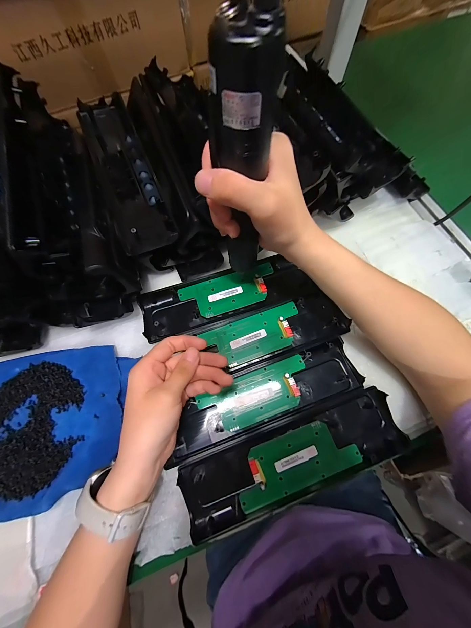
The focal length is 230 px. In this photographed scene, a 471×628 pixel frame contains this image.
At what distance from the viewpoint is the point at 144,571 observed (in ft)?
0.79

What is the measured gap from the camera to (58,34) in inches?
22.31

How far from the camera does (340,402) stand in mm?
281

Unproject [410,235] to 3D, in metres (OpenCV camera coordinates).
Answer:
(0.268, -0.120, 0.357)

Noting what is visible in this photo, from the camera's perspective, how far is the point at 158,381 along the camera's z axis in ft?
0.74

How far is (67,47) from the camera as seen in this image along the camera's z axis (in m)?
0.59

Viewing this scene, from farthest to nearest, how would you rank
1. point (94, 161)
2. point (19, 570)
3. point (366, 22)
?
point (366, 22) > point (94, 161) > point (19, 570)

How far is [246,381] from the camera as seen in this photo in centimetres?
28.7

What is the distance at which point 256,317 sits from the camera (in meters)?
0.32

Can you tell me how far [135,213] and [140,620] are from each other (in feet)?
4.17

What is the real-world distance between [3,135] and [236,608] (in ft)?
2.01

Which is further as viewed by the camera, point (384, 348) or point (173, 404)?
point (384, 348)

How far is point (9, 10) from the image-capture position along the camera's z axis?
510 mm

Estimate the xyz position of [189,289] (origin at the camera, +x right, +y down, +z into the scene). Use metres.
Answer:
(-0.065, -0.035, 0.330)

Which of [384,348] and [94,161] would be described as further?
[94,161]

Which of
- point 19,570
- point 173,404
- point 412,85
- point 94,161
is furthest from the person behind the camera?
point 412,85

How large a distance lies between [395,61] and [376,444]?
141.1 centimetres

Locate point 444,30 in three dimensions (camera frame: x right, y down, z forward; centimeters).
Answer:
(73.0, -99.3, 81.7)

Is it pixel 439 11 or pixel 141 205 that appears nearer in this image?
pixel 141 205

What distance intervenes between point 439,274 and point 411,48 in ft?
3.75

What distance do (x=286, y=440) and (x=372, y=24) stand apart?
1384 mm

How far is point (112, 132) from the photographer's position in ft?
1.09

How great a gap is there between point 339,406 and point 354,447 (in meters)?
0.04
